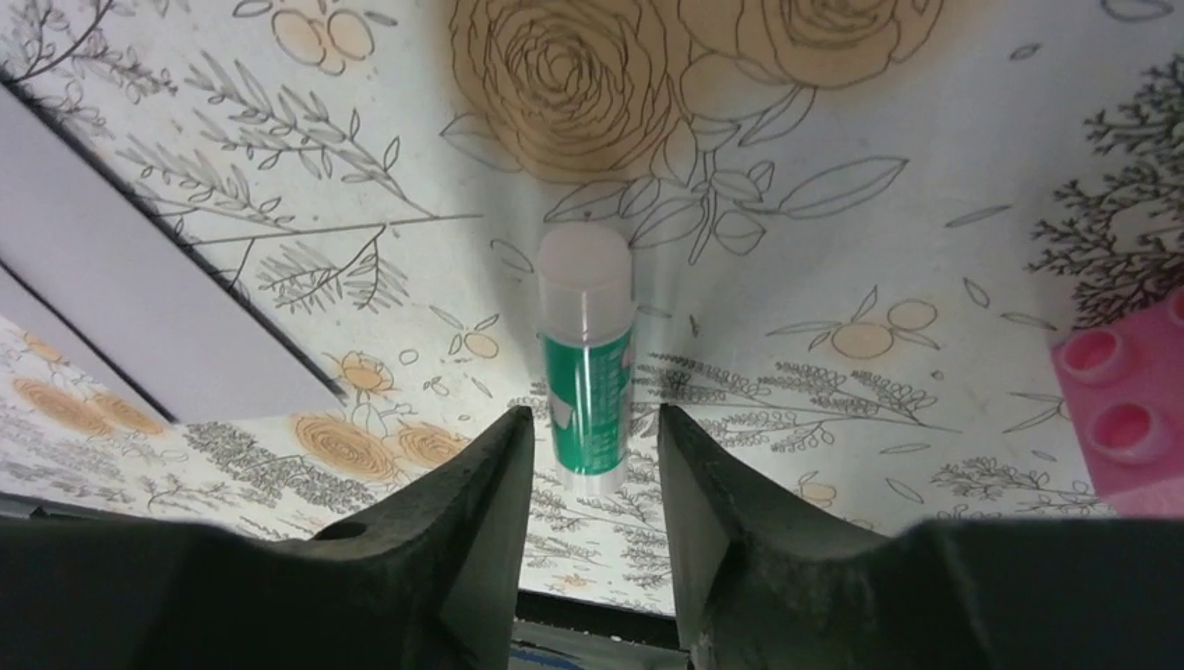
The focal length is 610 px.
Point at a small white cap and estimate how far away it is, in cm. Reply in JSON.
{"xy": [585, 261], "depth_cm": 11.6}
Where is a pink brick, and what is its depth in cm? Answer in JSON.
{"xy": [1120, 362], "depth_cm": 9.7}
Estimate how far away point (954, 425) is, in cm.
13.4
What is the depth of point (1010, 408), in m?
0.126
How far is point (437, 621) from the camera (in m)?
0.064
